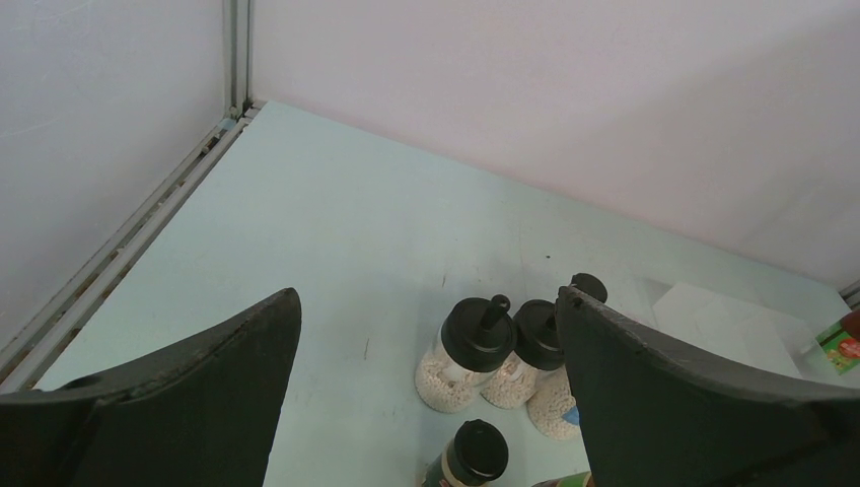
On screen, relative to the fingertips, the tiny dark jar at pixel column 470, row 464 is lower.
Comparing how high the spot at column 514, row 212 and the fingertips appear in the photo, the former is higher.
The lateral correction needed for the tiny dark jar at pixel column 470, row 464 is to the right.
